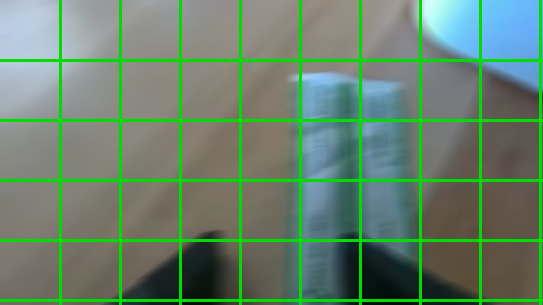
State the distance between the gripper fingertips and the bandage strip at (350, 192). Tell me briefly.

Measured from the fingertips, the bandage strip at (350, 192) is 28 mm away.

